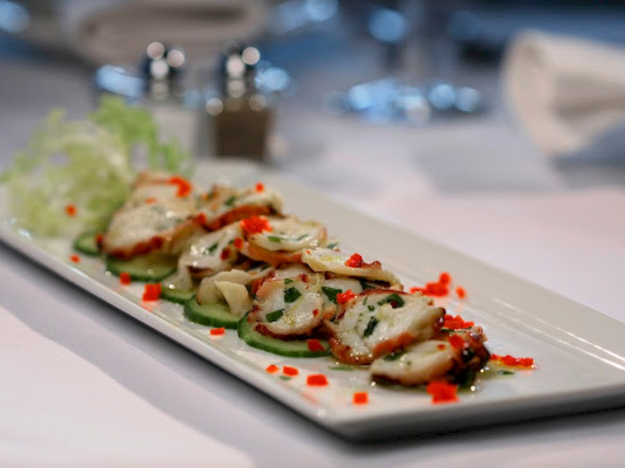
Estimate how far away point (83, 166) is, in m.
0.84
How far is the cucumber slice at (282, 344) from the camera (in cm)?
63.2
